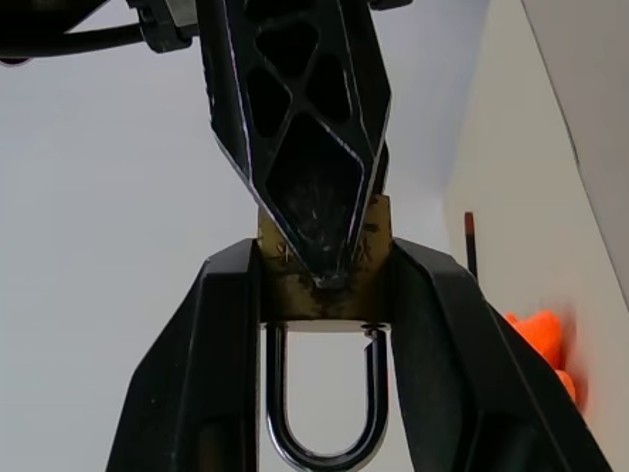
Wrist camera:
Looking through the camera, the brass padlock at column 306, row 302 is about 3.3 inches away.
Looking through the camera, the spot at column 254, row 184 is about 3.3 inches away.
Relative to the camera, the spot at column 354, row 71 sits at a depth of 3.2 inches.
